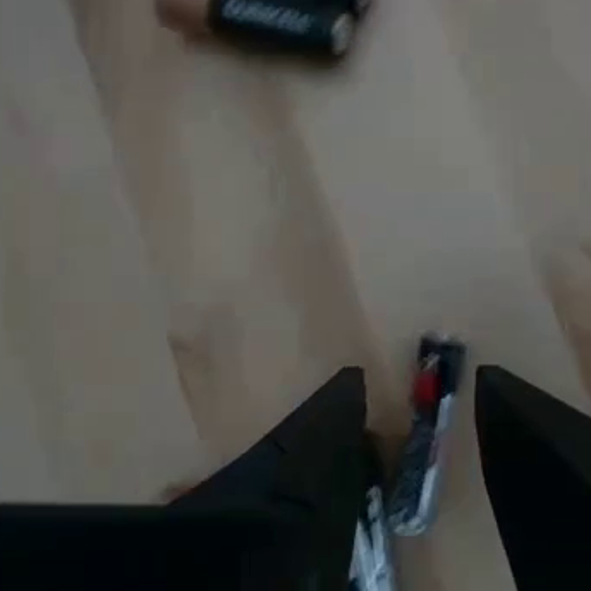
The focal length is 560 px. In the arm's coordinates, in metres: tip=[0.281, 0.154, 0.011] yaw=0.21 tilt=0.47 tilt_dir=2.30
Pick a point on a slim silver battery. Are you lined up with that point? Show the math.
Slim silver battery: at (414, 471)
Spot straight below the gripper: (428, 373)
Error right in the image ≈ -0.002 m
Error up in the image ≈ -0.021 m
Image right, in the arm's axes = (cos(yaw), sin(yaw)) = (cos(0.21), sin(0.21)) = (0.978, 0.208)
Image up, in the arm's axes = (-sin(yaw), cos(yaw)) = (-0.208, 0.978)
Move = error right × image right + error up × image up = -0.002 × (0.978, 0.208) + (-0.021) × (-0.208, 0.978) = (0.002, -0.021) m
Goal = tip + move = (0.281, 0.154) + (0.002, -0.021) = (0.283, 0.133) m
Distance to move = √(0.002² + (-0.021)²) = 0.021 m
Lined up (within 0.02 m)? 0.021 ≥ 0.02, so no
